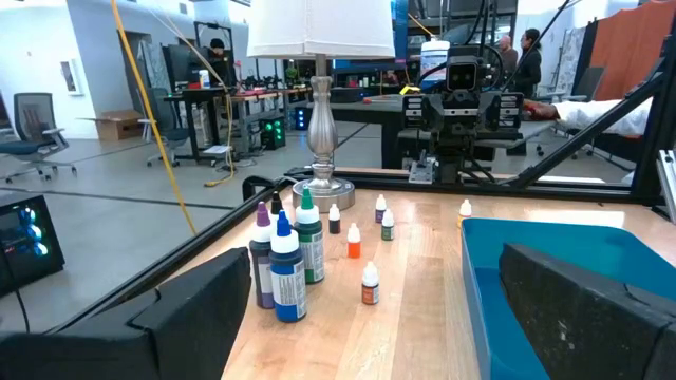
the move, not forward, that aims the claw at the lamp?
That's 2.6 inches to the left and 4.2 inches up.
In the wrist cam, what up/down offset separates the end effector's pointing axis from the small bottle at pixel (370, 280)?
Just 6.6 inches down.
